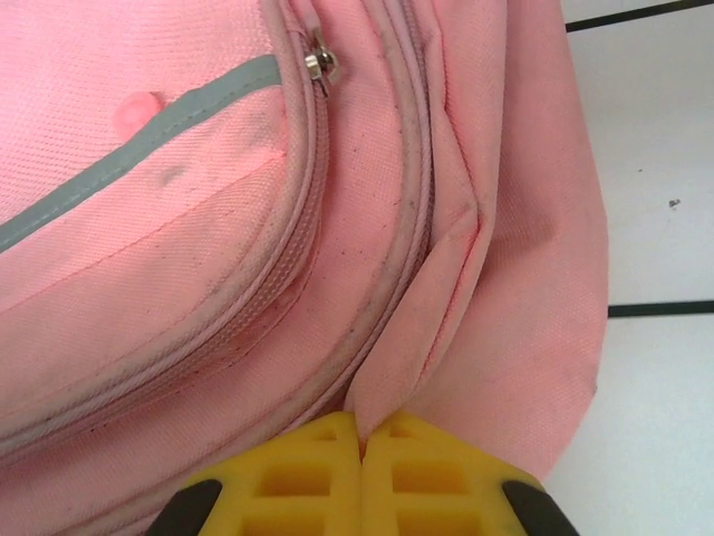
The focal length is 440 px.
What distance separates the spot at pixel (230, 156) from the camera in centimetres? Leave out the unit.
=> 10
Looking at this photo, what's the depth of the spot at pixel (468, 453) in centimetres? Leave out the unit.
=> 7
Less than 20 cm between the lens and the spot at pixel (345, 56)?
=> yes
